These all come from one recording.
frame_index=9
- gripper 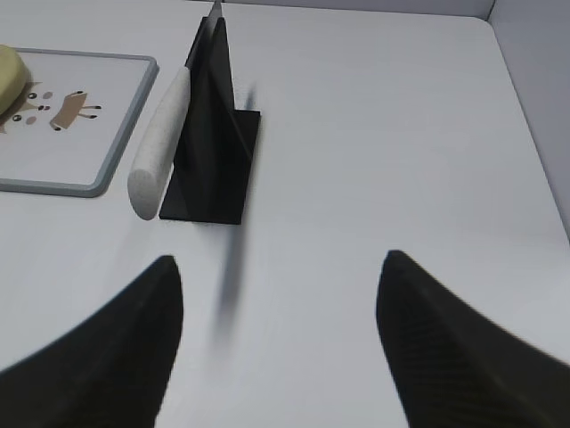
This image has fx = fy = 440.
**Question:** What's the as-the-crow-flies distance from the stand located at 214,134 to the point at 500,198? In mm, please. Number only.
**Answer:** 288

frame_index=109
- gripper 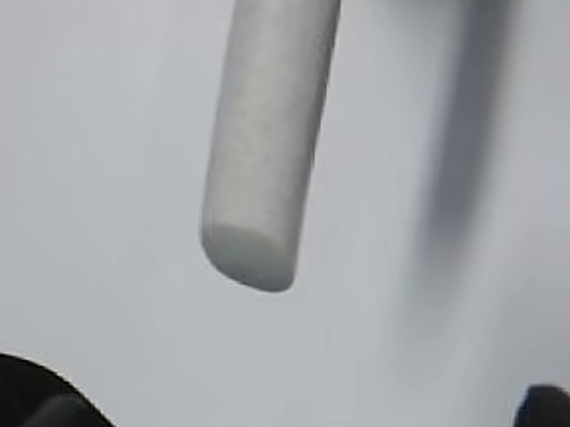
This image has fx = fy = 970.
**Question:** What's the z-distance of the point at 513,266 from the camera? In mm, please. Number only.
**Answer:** 323

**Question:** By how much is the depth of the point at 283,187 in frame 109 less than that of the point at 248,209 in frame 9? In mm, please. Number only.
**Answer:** 245

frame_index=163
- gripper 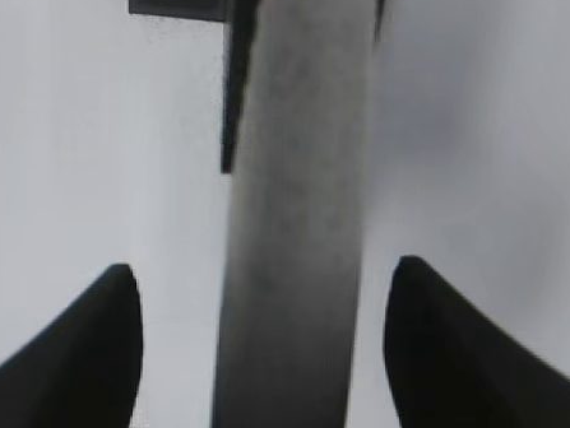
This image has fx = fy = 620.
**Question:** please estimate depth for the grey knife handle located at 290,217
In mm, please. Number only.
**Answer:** 72

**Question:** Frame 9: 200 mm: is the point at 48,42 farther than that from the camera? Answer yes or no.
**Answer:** yes

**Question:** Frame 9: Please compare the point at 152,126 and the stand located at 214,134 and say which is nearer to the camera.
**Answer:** point at 152,126

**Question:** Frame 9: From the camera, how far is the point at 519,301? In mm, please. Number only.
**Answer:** 374

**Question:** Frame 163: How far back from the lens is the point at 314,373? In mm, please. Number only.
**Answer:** 81

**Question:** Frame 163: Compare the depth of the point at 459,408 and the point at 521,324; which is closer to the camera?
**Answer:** point at 459,408

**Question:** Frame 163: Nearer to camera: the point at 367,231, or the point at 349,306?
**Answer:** point at 349,306

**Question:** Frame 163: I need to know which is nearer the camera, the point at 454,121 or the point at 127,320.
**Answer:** point at 127,320

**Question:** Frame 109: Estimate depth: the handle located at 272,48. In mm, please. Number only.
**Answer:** 179

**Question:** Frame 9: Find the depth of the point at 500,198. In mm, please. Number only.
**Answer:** 438

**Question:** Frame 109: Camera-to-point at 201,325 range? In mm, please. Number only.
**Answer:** 345

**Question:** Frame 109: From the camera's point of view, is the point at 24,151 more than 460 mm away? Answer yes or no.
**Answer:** no

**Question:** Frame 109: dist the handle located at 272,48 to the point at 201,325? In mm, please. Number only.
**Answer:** 182

